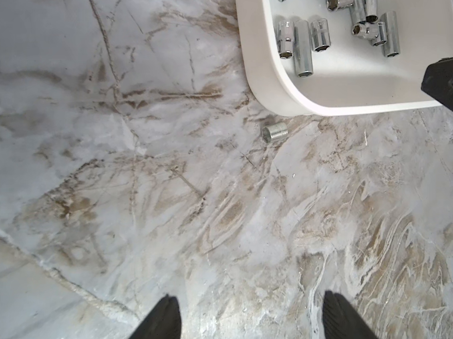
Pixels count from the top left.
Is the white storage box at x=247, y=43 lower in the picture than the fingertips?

No.

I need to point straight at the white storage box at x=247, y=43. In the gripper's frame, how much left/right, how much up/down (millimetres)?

4 to the left and 66 up

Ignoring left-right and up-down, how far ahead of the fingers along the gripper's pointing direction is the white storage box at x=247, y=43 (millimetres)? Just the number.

169

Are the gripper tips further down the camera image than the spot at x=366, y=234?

Yes.

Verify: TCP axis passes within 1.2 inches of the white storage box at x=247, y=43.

No.

